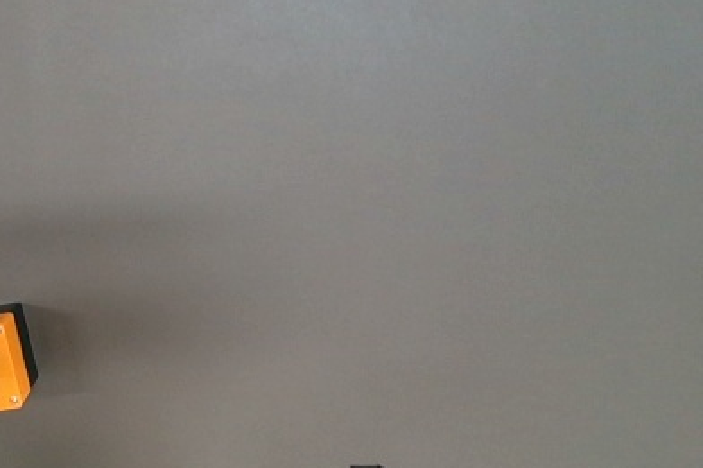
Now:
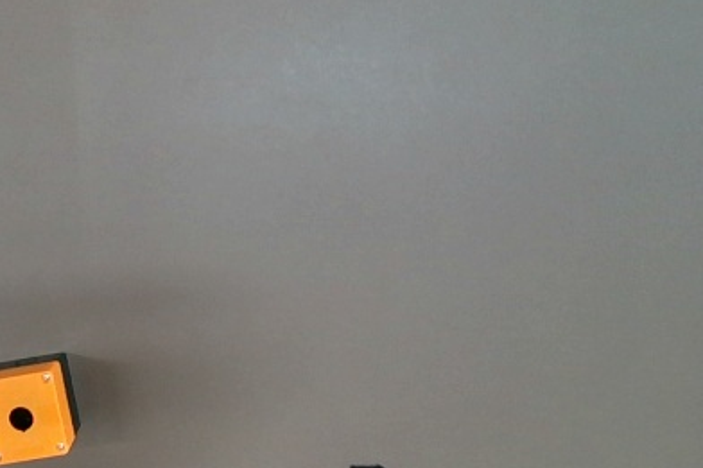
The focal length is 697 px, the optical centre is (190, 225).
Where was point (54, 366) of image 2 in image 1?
[7, 318]
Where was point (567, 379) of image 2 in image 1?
[539, 331]
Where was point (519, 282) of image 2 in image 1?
[493, 232]
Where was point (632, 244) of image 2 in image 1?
[613, 193]
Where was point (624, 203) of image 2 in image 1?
[608, 150]
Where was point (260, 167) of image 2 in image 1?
[224, 109]
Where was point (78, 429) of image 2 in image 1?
[34, 381]
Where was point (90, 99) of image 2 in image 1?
[41, 34]
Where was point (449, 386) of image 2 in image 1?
[417, 338]
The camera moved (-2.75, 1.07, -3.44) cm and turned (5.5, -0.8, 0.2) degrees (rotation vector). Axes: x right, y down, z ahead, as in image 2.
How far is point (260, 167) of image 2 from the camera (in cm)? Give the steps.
Same point in image 1: (224, 109)
Lens distortion: small
Corrected for the turn = (224, 109) rotated by (-5.5, 0.8, -0.2) degrees = (233, 177)
Parallax in x = 233 − 260 = -27 px
Pixels from centre = 233 − 190 = 43 px
Depth = (focal length × move right − pixels from centre × move ahead) / parallax = (697 × (-2.75) − 43 × (-3.44)) / (-27) = (-1916.75 − (-147.92)) / (-27) = -1768.83 / (-27) = 65.5 cm
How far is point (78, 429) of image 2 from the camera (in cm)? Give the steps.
Same point in image 1: (34, 381)
Lens distortion: small
Corrected for the turn = (34, 381) rotated by (-5.5, 0.8, -0.2) degrees = (41, 453)
Parallax in x = 41 − 78 = -37 px
Pixels from centre = 41 − 190 = -149 px
Depth = (focal length × move right − pixels from centre × move ahead) / parallax = (697 × (-2.75) − (-149) × (-3.44)) / (-37) = (-1916.75 − 512.56) / (-37) = -2429.31 / (-37) = 65.7 cm
